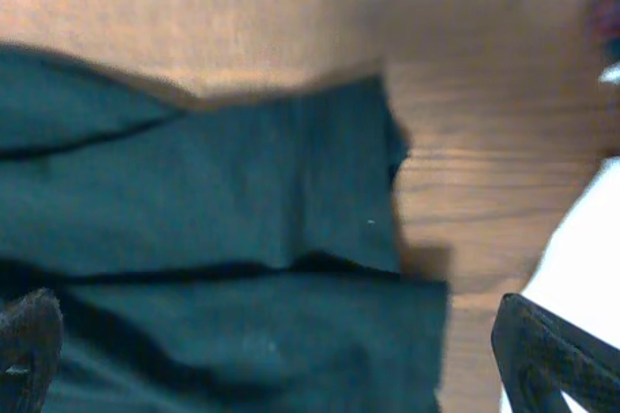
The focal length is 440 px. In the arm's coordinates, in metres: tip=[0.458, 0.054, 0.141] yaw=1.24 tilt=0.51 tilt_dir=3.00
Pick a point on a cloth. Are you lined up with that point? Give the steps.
Cloth: at (196, 222)
Spot straight below the gripper: (303, 252)
Offset right in the image ≈ -0.060 m
Offset up in the image ≈ 0.014 m
Image right, in the arm's axes = (cos(yaw), sin(yaw)) = (cos(1.24), sin(1.24)) = (0.325, 0.946)
Image up, in the arm's axes = (-sin(yaw), cos(yaw)) = (-0.946, 0.325)
Move = offset right × image right + offset up × image up = -0.060 × (0.325, 0.946) + 0.014 × (-0.946, 0.325) = (-0.033, -0.052) m
New position = tip + move = (0.458, 0.054) + (-0.033, -0.052) = (0.425, 0.002) m
Distance to move = √((-0.033)² + (-0.052)²) = 0.062 m
Lined up (within 0.02 m)? 0.062 ≥ 0.02, so no
